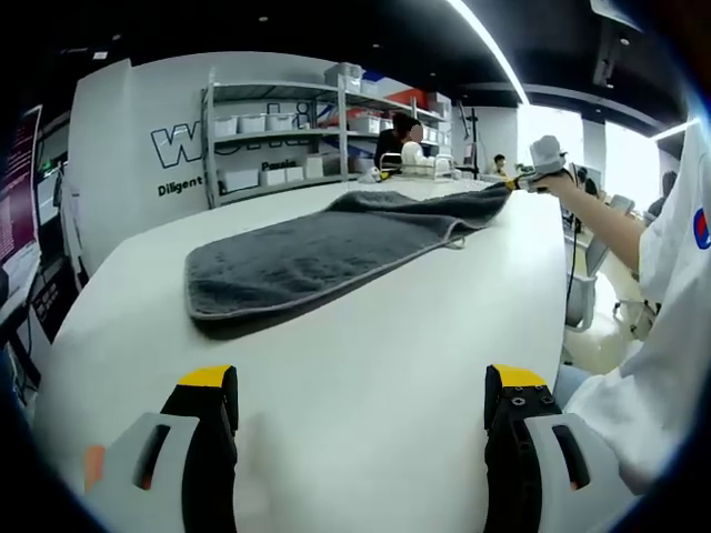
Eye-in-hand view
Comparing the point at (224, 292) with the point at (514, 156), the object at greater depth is the point at (514, 156).
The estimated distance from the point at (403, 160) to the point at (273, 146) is 1.94 m.
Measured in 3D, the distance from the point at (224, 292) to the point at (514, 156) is 6.47 m.
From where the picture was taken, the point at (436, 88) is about 4.03 m away.
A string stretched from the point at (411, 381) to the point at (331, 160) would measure 3.06 m.
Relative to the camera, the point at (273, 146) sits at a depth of 2.52 m.
